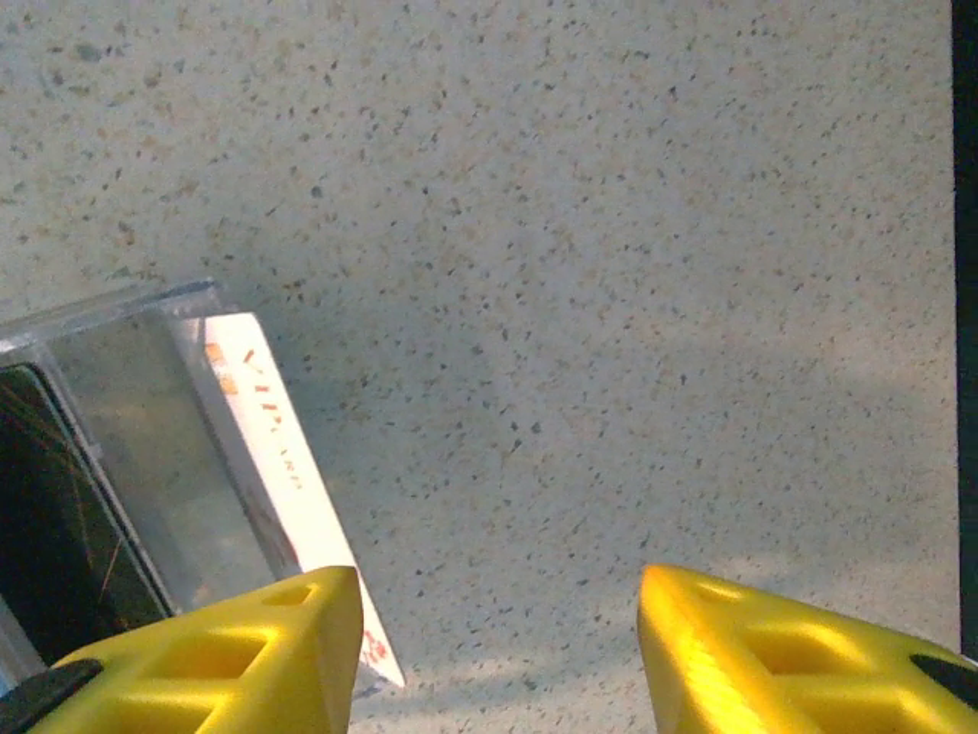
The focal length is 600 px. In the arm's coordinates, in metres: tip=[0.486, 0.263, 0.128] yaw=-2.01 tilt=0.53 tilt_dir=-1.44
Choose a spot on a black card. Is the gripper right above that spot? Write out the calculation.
Black card: at (46, 528)
Going straight down, the gripper lands at: (345, 426)
Gap right in the picture ≈ -0.072 m
Gap up in the picture ≈ -0.003 m
Picture right, in the arm's axes = (cos(yaw), sin(yaw)) = (cos(-2.01), sin(-2.01)) = (-0.425, -0.905)
Picture up, in the arm's axes = (-sin(yaw), cos(yaw)) = (0.905, -0.425)
Move = gap right · picture right + gap up · picture up = -0.072 · (-0.425, -0.905) + (-0.003) · (0.905, -0.425) = (0.028, 0.066) m
Goal = tip + move = (0.486, 0.263) + (0.028, 0.066) = (0.514, 0.329) m
Length of the move = √(0.028² + 0.066²) = 0.072 m
Lined up (within 0.02 m)? 0.072 ≥ 0.02, so no
